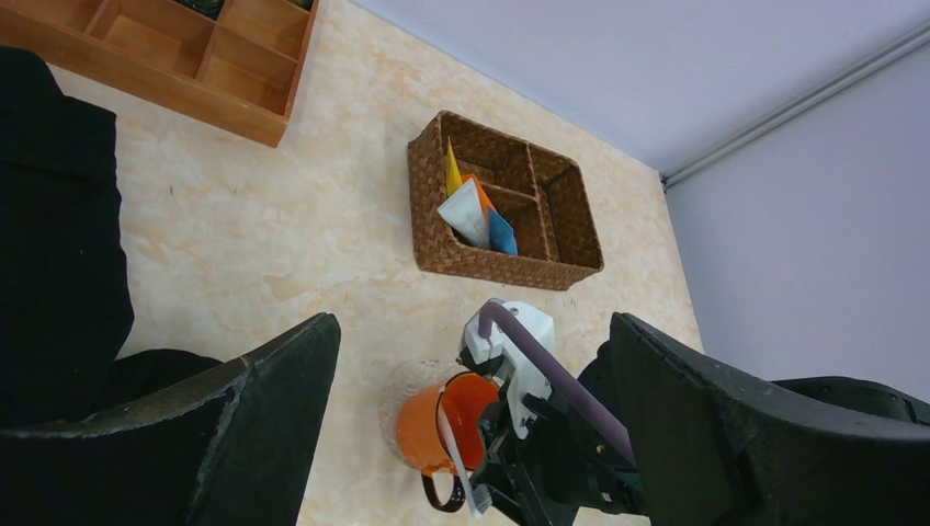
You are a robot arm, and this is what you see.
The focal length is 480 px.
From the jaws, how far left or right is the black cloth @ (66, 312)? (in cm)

Left 28.5 centimeters.

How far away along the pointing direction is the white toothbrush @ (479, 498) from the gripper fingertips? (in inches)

0.6 inches.

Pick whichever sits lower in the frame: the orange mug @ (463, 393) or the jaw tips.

The orange mug @ (463, 393).

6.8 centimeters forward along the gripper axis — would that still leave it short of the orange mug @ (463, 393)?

Yes.

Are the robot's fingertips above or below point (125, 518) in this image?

Above.

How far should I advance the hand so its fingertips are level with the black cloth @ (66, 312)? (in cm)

10.3 centimeters.

